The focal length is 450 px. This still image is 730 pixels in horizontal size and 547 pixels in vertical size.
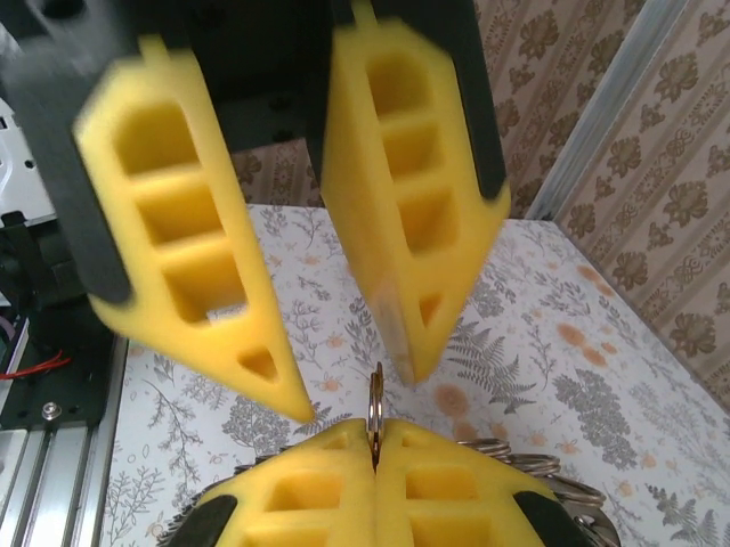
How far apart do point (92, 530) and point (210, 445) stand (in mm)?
97

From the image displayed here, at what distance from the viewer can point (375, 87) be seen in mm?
79

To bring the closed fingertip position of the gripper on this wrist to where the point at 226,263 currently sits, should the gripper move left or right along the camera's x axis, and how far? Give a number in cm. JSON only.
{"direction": "left", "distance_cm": 2.4}

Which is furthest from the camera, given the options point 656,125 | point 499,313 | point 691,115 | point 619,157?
point 619,157

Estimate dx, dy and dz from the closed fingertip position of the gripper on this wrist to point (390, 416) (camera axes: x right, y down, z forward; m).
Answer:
(0.021, 0.108, 0.353)

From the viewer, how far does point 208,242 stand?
7.0 centimetres

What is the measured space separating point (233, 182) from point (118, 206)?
0.017 metres

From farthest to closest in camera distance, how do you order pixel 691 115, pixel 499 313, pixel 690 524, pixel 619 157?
pixel 619 157, pixel 691 115, pixel 499 313, pixel 690 524

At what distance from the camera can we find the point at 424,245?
8.8cm

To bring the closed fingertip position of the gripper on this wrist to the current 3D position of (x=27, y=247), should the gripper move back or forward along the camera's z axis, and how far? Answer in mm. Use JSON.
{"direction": "forward", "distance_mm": 220}

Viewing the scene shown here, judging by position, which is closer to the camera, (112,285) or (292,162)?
(112,285)

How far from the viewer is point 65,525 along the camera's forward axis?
313mm

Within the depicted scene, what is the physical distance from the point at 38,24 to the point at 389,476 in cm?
8.6

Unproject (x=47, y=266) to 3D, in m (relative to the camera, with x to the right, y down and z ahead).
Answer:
(-0.235, -0.005, 0.323)

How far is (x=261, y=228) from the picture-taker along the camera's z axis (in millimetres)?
622

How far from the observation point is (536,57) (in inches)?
27.44

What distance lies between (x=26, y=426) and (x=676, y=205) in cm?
84.5

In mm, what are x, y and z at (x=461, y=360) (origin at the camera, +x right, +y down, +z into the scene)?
(110, 104, 527)

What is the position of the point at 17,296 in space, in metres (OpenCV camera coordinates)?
(-0.266, 0.018, 0.334)

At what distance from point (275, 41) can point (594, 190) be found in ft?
2.800

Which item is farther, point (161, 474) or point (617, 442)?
point (617, 442)

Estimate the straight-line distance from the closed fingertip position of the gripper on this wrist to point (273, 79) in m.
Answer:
0.087

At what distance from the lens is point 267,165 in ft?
2.324

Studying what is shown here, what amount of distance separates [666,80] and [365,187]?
0.818 m

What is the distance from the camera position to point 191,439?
0.381 m

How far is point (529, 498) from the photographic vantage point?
0.201 feet
